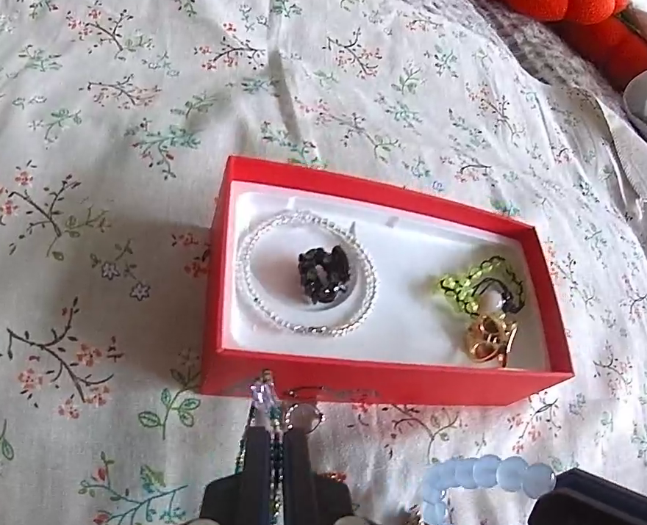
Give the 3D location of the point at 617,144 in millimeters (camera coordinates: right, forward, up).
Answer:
(386, 489, 167)

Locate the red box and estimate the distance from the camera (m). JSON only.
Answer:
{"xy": [388, 384], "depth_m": 0.185}

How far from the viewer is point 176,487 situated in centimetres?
16.6

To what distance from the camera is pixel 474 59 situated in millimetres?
441

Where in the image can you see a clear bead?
(261, 394)

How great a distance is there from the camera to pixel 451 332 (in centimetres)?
21.2

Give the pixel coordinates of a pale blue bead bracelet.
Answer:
(478, 513)

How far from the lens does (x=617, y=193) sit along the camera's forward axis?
0.48m

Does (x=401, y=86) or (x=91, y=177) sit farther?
(x=401, y=86)

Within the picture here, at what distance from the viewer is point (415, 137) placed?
348 mm

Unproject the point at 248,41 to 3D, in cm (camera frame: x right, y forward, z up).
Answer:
(-5.7, 34.8, 18.9)

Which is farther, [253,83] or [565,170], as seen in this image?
[565,170]

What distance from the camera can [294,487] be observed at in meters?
0.09

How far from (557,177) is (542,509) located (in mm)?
428

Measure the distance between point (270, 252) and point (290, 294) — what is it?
2.2 cm

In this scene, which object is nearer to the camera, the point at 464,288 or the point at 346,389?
the point at 346,389

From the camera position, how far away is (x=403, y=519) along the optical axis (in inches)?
7.34

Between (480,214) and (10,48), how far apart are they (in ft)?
1.20

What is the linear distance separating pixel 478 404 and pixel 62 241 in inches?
9.24

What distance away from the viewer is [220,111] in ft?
0.93
